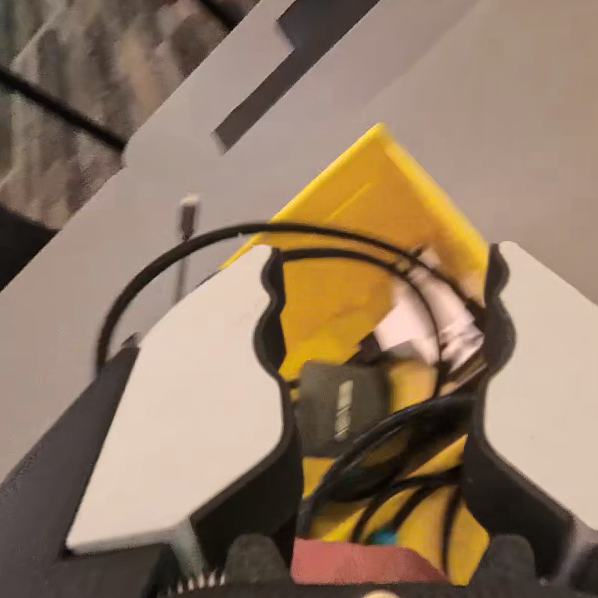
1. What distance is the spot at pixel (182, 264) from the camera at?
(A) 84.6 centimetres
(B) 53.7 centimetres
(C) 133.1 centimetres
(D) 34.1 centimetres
B
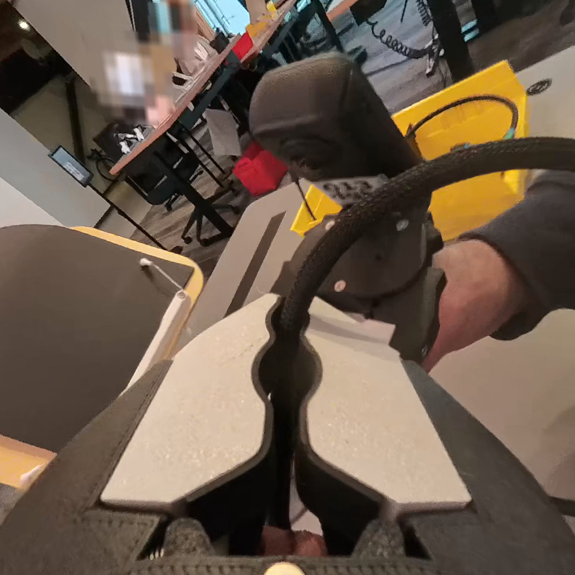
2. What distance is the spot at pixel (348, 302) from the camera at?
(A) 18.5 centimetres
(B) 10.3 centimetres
A
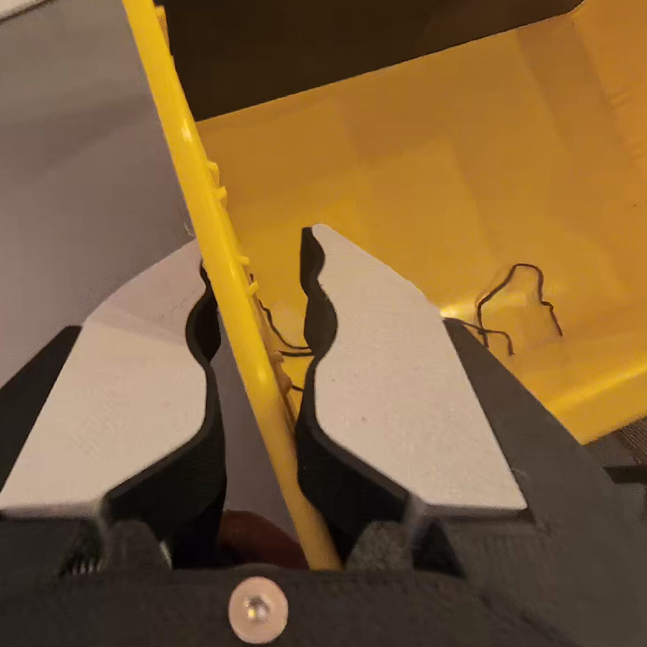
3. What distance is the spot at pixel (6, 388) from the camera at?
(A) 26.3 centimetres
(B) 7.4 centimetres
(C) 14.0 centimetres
B
